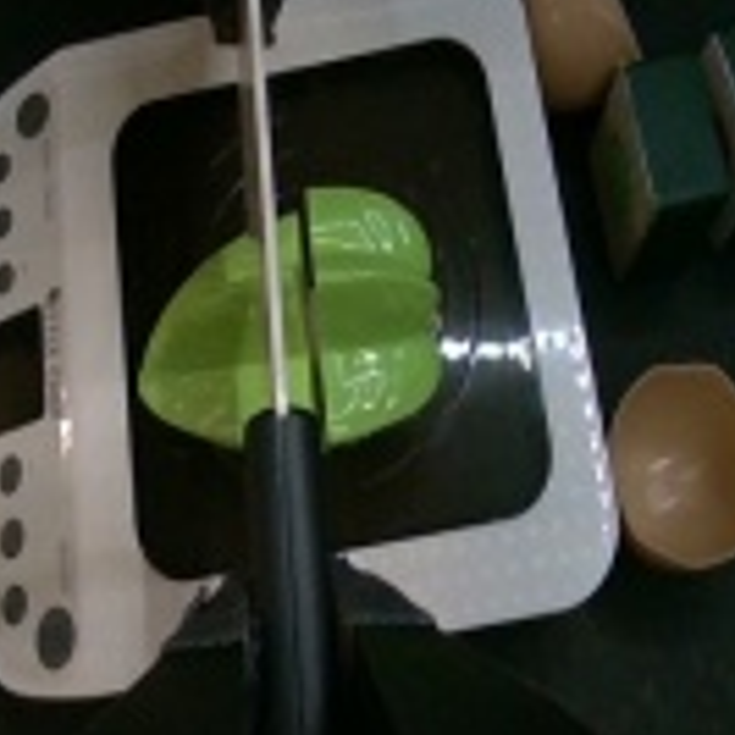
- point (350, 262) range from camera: 212mm.
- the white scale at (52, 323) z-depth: 253mm.
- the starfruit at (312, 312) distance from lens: 209mm.
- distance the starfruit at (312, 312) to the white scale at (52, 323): 92mm.
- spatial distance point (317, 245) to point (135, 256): 73mm.
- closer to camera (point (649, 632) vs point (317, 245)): Point (317, 245).
